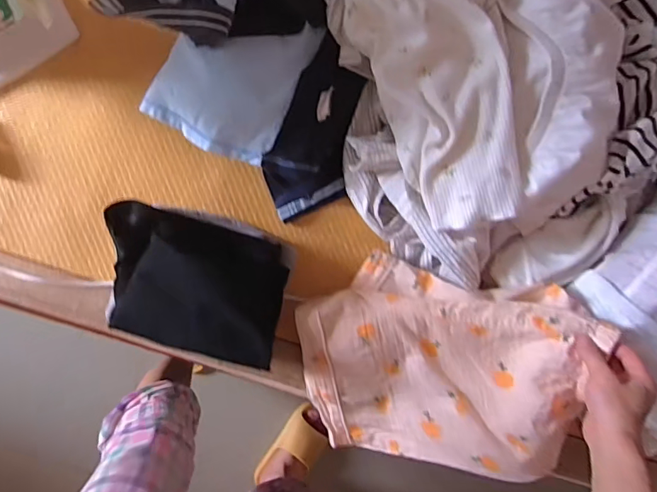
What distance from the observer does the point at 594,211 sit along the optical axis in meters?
0.619

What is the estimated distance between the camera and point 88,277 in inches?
23.47

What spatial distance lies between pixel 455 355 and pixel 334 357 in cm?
14.7

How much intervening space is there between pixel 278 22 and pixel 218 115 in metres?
0.130

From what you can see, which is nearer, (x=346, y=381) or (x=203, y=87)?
(x=203, y=87)

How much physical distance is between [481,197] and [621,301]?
214mm

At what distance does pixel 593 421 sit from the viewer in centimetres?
52.3

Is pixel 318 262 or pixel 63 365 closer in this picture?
pixel 318 262

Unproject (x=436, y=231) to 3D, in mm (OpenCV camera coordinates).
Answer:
(122, -19, 568)

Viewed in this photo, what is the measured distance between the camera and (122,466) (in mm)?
555

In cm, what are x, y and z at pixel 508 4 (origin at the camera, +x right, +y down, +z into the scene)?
(19.9, -27.3, 53.6)

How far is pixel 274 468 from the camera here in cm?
105.9

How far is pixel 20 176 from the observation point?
0.569 m

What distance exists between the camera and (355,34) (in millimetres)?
474

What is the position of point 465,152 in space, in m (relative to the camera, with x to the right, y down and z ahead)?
(0.144, -0.103, 0.523)

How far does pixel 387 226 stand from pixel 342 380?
20.9cm

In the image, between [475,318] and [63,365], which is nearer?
[475,318]

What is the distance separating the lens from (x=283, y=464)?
3.489 feet

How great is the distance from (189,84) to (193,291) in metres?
0.249

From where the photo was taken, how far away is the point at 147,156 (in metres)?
0.594

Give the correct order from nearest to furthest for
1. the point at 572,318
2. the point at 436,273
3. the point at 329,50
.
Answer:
the point at 329,50, the point at 572,318, the point at 436,273

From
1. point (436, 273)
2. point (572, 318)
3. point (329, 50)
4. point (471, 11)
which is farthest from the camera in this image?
point (436, 273)

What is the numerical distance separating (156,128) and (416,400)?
1.622 ft
